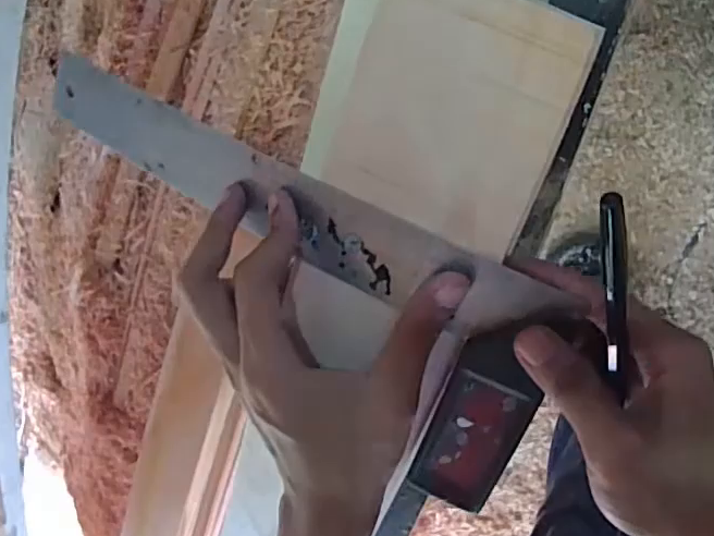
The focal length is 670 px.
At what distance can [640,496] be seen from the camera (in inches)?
8.84

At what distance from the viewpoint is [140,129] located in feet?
1.052

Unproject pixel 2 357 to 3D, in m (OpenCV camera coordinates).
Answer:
(-0.380, 0.109, 0.647)

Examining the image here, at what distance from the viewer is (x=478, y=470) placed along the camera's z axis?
0.300m

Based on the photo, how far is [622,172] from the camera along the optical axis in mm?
770

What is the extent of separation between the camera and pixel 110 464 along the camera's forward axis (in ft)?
3.372

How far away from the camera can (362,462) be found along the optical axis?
27.8 cm

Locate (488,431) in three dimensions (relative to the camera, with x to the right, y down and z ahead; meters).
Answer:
(0.057, 0.074, 0.292)

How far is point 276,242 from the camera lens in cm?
28.4

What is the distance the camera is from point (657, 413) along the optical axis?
23.0 centimetres

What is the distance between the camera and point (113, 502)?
41.73 inches
